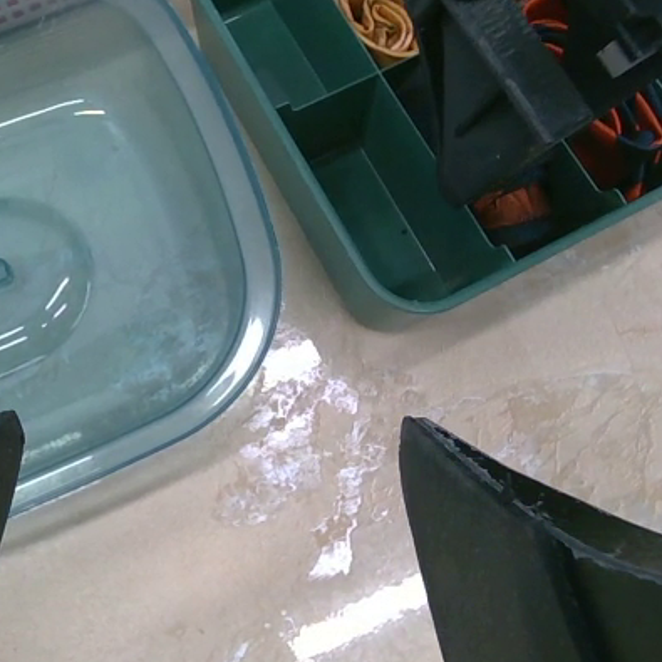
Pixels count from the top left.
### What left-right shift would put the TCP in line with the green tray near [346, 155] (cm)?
right: 6.8

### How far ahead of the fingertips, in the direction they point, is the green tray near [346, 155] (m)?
0.239

